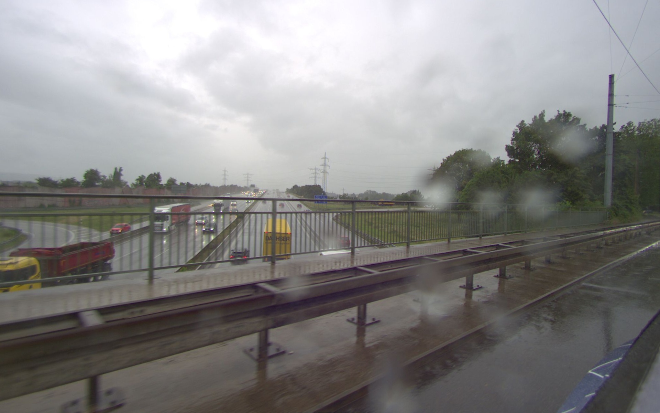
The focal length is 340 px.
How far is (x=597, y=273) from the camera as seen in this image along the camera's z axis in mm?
7432

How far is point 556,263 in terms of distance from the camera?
7979 mm

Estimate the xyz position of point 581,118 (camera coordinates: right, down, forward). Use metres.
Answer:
(25.15, -7.90, 33.53)

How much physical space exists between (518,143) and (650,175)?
4691cm

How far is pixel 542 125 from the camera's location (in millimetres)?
34477

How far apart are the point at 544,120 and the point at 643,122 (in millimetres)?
42956

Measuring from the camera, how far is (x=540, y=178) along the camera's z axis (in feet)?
103

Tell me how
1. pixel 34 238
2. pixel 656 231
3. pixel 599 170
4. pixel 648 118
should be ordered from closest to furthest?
pixel 34 238, pixel 656 231, pixel 599 170, pixel 648 118

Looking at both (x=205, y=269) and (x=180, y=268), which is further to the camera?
(x=205, y=269)

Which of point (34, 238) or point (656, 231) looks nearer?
point (34, 238)

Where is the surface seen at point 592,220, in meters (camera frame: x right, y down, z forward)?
(18.73, 1.22, 23.93)

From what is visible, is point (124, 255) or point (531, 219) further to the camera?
point (531, 219)

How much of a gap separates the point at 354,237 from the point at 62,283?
24468 millimetres

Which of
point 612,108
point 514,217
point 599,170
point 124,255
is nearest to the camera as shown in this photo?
point 124,255

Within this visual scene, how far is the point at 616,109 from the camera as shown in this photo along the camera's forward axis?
29777 mm

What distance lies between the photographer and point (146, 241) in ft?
18.2

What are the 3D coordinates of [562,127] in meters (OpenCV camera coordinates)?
(25.15, -7.63, 36.27)

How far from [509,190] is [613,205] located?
26.9 feet

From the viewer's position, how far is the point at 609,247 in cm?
1130

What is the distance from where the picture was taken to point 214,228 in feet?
20.3

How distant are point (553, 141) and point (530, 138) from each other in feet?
8.26

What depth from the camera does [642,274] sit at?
7568 mm

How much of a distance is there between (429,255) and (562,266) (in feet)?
9.38
